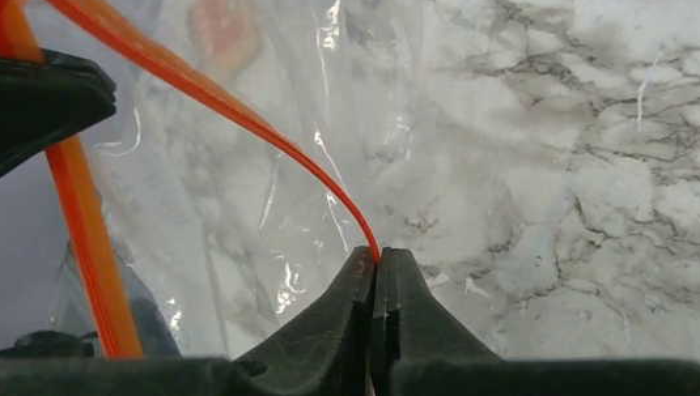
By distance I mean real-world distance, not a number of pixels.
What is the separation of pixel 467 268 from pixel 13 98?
0.778ft

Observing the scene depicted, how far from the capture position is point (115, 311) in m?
0.203

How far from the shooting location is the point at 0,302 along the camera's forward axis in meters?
0.699

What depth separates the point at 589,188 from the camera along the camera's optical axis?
27.9cm

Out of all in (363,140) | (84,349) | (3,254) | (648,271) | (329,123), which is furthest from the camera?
(3,254)

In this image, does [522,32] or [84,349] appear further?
[84,349]

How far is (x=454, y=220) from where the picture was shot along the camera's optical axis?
1.100 ft

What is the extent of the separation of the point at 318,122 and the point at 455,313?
0.182 m

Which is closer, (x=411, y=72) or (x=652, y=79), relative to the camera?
(x=652, y=79)

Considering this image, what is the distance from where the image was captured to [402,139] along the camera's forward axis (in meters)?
0.371

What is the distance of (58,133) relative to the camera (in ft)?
0.580

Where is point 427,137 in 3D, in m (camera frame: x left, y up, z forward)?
(-0.050, 0.038, 0.356)

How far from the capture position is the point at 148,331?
0.554m

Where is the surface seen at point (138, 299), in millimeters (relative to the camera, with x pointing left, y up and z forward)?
(207, -101, 586)

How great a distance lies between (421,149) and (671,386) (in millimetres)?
331

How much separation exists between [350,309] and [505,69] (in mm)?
256

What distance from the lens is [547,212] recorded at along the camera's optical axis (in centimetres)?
29.4

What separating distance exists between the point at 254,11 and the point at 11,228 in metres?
0.394

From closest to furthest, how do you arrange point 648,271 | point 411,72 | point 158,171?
point 648,271 < point 411,72 < point 158,171

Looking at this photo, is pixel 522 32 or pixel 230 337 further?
pixel 230 337

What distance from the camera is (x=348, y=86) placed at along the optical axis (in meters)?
0.411

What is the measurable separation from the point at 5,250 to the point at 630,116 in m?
0.677

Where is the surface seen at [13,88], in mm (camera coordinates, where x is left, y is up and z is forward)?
(90, 30, 162)
